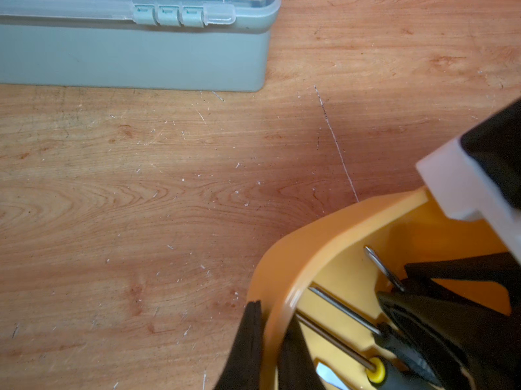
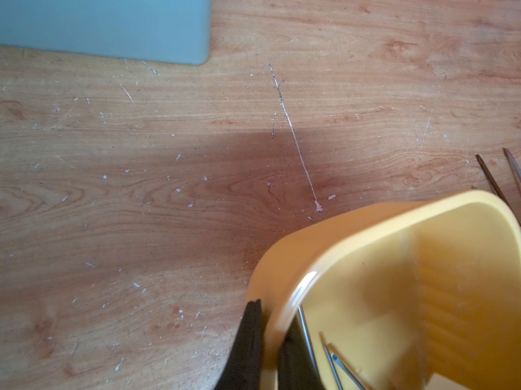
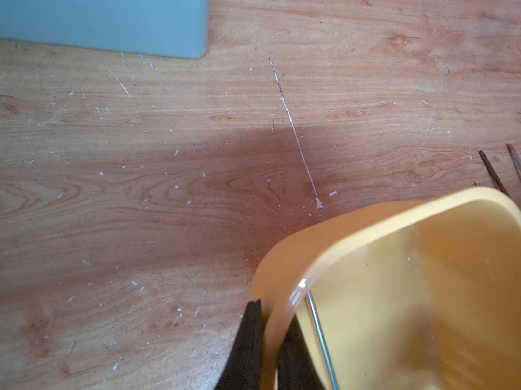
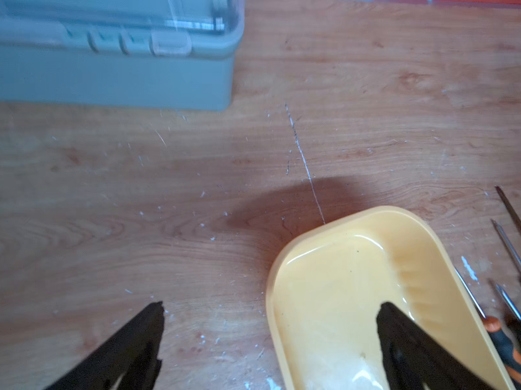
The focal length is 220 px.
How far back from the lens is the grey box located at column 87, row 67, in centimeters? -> about 19.1cm
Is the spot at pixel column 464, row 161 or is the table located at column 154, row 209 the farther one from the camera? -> the spot at pixel column 464, row 161
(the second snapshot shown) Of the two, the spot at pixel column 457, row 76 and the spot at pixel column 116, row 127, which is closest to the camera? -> the spot at pixel column 116, row 127
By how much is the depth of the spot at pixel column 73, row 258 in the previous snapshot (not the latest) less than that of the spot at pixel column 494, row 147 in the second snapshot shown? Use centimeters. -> 15.0cm
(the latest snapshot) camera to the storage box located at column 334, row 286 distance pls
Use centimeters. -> about 23.2cm
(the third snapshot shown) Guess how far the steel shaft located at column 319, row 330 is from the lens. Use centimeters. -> about 14.3cm
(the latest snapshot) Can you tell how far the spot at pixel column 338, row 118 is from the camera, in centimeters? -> about 28.8cm
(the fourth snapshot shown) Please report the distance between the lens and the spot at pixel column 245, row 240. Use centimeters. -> about 23.5cm
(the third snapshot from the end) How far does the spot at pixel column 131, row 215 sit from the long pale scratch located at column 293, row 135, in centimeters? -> about 18.8cm
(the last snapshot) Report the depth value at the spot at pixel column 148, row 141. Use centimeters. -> about 25.2cm
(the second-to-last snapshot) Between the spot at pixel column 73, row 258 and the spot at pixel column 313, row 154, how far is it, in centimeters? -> about 23.2cm
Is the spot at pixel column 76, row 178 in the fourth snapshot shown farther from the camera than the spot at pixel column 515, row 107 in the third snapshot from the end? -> no
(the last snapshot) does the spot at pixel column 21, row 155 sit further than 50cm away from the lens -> no
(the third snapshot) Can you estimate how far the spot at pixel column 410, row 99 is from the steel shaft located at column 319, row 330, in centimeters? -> about 29.5cm
